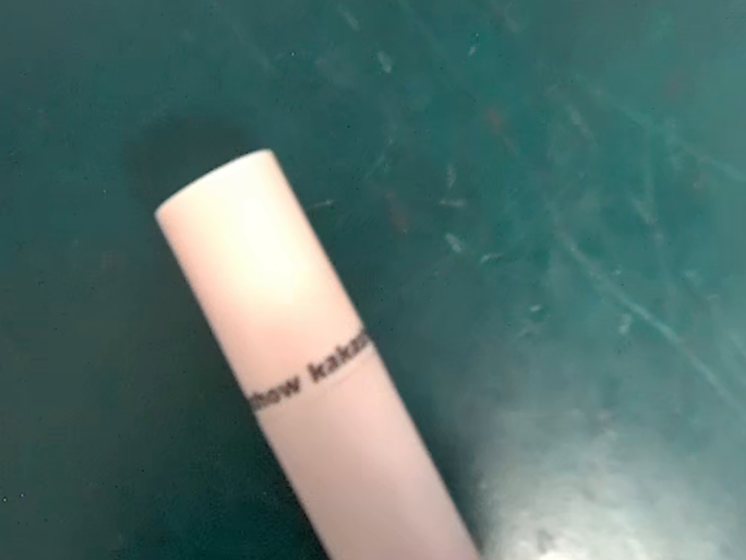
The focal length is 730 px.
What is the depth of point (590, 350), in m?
0.12
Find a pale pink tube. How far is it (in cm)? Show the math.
Pixel: (321, 393)
Edges: (311, 522), (430, 460)
Size in pixels = √((430 − 311)² + (522 − 460)²) = 134 px
Real size ≈ 1.8 cm
Depth = focal length × real size / size in pixels = 730 × 1.8 / 134 = 9.8 cm
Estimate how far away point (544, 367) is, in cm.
12.0
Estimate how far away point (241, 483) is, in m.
0.11
